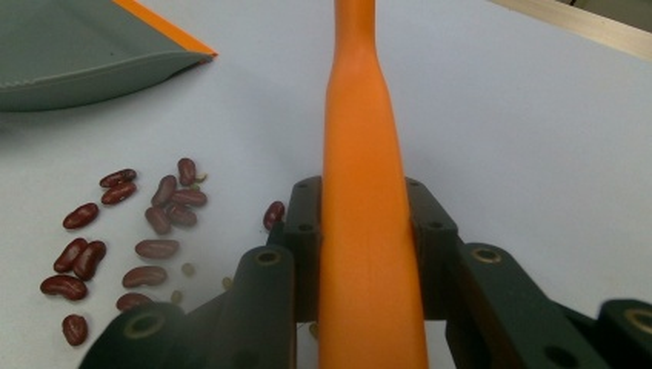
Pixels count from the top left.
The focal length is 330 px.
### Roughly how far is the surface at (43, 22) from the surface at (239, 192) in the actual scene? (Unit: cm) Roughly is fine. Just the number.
20

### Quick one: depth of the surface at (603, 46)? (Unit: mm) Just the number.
255

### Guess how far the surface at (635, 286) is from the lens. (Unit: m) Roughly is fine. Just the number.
0.15

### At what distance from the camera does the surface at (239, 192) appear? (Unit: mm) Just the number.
162

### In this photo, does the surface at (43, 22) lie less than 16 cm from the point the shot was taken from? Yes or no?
no

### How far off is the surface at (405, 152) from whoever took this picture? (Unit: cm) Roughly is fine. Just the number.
18

